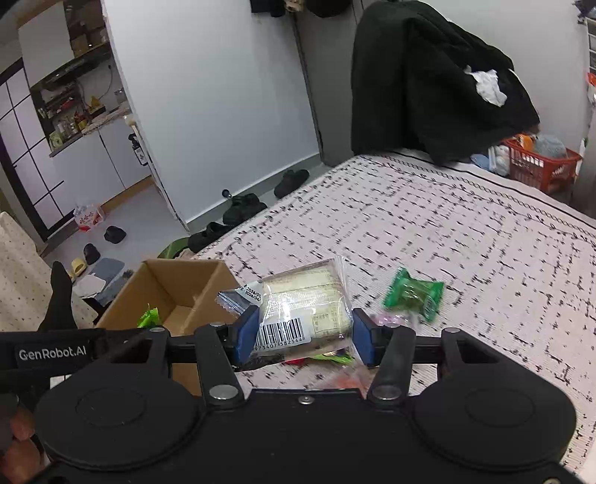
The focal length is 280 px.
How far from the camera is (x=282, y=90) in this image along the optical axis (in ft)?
4.433

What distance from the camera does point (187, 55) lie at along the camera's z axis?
3.197 feet

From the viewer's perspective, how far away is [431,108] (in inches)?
18.10

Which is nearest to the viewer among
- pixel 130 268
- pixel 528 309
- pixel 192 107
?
pixel 528 309

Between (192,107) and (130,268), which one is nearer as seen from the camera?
(192,107)

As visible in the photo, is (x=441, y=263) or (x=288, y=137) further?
(x=288, y=137)

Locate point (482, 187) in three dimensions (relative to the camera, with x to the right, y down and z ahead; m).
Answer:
(0.318, -0.105, 0.421)

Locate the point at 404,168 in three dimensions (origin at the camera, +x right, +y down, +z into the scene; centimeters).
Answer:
(19.9, -15.6, 52.3)

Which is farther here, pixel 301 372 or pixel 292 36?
pixel 292 36

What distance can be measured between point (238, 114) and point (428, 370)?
1.392 metres

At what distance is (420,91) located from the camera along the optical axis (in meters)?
0.448

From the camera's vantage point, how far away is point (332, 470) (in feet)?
0.116

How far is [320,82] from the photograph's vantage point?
4.335 ft

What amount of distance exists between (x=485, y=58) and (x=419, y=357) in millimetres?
742

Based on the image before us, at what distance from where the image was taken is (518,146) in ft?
1.287

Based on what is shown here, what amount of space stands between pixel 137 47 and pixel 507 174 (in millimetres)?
1407

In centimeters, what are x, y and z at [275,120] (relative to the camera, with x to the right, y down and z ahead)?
(-17.1, -68.9, 141.3)

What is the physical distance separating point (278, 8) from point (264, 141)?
74.6cm

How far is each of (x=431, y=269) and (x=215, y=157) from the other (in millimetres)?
1260

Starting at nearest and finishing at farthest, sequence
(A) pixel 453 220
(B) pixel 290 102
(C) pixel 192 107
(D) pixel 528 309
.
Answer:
(D) pixel 528 309 < (A) pixel 453 220 < (C) pixel 192 107 < (B) pixel 290 102

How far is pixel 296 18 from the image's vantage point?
1.130 meters

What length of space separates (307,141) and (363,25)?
1128 mm

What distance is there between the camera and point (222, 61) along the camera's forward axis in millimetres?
1089
